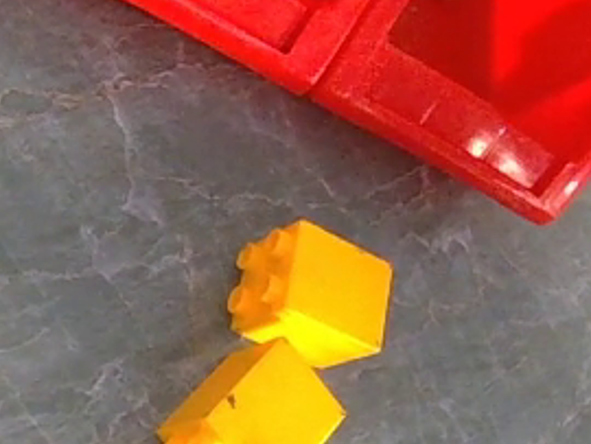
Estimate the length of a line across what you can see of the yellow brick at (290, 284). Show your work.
Actual span: about 5.1 cm
Edges: (239, 263), (384, 324)
Span in the image = sqrt((384 - 239)^2 + (324 - 263)^2) = 157 px
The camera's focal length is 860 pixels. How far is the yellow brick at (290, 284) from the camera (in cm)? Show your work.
Depth = focal length * actual span / span in the image = 860 * 5.1 / 157 = 27.9 cm
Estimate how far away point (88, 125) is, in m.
0.276
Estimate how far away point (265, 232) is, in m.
0.303
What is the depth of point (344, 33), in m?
0.280
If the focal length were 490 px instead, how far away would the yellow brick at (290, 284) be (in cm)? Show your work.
Depth = focal length * actual span / span in the image = 490 * 5.1 / 157 = 15.9 cm
